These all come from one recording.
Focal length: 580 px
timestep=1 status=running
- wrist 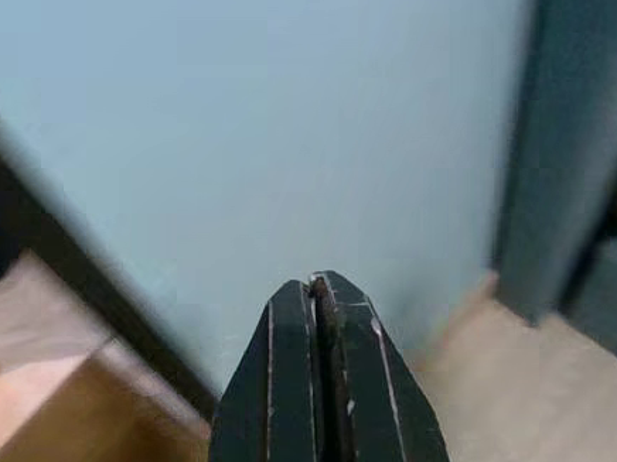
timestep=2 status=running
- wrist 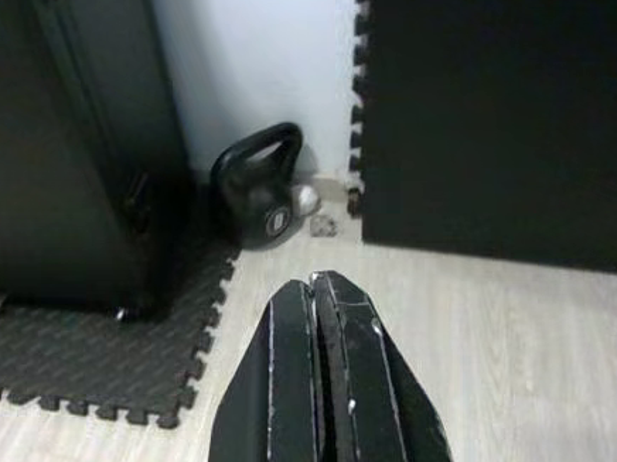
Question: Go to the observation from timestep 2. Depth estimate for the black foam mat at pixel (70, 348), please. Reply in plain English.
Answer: Measured from the camera, the black foam mat at pixel (70, 348) is 102.1 cm away.

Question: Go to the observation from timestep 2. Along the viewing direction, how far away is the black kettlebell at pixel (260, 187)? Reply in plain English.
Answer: The distance from the camera to the black kettlebell at pixel (260, 187) is 110.9 cm.

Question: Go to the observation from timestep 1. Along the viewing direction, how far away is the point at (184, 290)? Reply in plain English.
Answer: From the look of it, the point at (184, 290) is 39.3 cm from the camera.

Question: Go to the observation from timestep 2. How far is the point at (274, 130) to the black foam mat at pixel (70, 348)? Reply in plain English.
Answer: Going straight from the point at (274, 130) to the black foam mat at pixel (70, 348) covers 54.8 cm.

